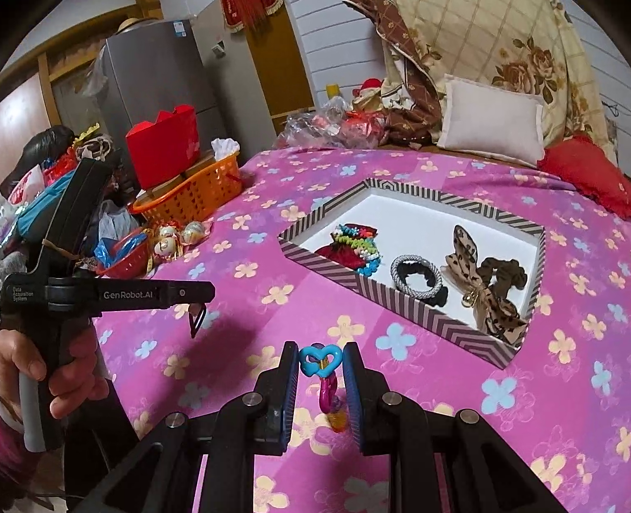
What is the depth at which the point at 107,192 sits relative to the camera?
0.905 metres

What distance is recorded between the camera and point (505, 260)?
10.59 inches

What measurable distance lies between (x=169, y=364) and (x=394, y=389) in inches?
10.43

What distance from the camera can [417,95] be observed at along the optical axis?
77.8cm

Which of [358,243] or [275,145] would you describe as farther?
[275,145]

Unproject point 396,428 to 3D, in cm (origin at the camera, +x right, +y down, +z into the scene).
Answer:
(2.4, 5.0, 6.0)

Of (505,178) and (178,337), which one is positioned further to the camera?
(505,178)

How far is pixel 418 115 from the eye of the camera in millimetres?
780

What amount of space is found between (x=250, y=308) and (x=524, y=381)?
1.051 feet

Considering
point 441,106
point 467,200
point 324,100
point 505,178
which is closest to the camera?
point 467,200

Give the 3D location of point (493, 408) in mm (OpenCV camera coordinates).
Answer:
(150, 121, 146)

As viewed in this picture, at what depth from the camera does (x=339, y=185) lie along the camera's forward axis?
1.833 feet

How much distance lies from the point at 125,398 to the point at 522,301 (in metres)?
0.505

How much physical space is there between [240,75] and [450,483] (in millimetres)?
1883

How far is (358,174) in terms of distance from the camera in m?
0.595

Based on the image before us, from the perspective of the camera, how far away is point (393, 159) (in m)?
0.626

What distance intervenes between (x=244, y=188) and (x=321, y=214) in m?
0.391

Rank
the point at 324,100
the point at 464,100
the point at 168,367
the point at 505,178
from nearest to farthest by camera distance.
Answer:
the point at 168,367, the point at 505,178, the point at 464,100, the point at 324,100

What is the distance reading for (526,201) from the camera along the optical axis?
0.370 meters

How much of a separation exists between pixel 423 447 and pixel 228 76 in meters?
1.962

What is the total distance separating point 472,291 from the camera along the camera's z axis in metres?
0.231

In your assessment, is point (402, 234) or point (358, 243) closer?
point (358, 243)

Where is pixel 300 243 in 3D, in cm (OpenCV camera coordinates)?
(-2.3, -2.1, 39.3)
